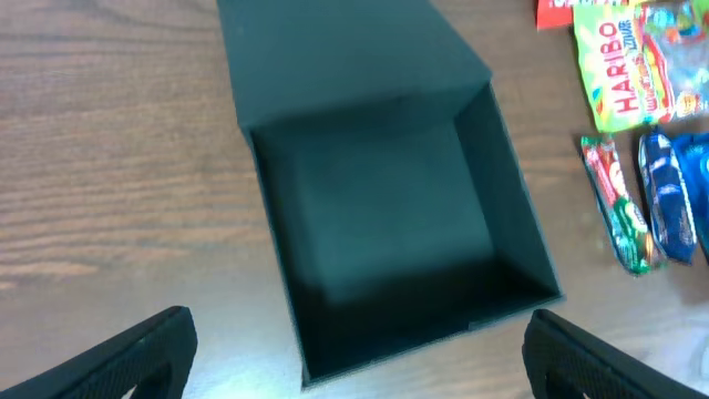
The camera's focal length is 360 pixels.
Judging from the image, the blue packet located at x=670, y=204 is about 0.134 metres long.
